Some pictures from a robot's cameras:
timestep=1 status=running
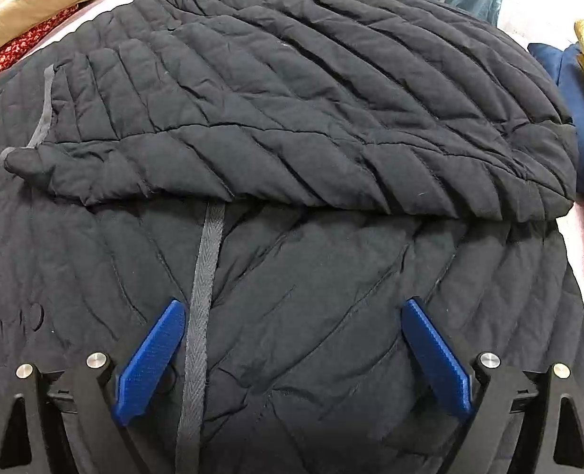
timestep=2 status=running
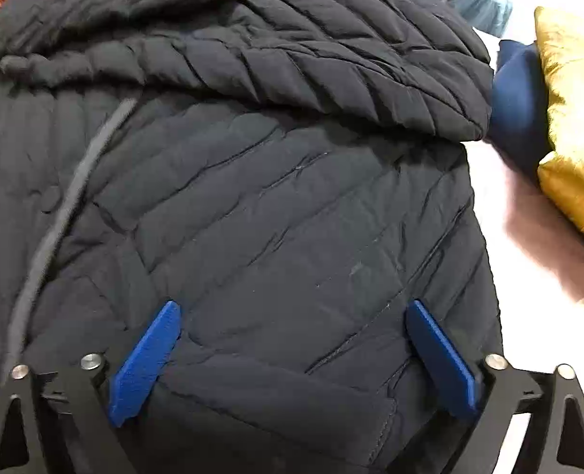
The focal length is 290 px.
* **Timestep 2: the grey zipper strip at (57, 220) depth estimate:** 0.098 m
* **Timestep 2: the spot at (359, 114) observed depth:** 0.129 m
